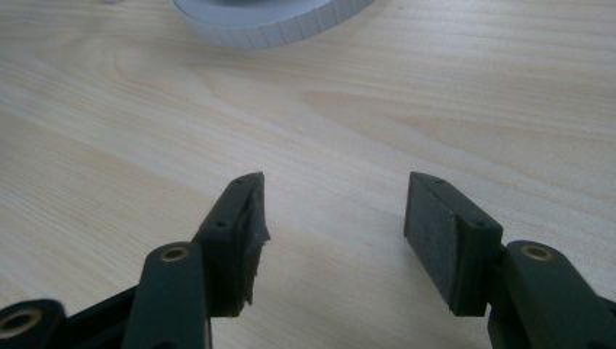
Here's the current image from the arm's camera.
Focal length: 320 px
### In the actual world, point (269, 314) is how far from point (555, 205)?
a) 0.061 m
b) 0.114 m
b

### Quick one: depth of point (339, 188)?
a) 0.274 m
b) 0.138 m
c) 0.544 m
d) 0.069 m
b

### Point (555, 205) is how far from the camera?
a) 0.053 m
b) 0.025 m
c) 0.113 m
c

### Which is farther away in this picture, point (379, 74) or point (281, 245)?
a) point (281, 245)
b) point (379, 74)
b

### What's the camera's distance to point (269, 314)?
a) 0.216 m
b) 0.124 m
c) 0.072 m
b

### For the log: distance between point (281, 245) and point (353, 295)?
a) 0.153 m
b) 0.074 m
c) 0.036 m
c

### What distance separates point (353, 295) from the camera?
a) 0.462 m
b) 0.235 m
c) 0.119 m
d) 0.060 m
c

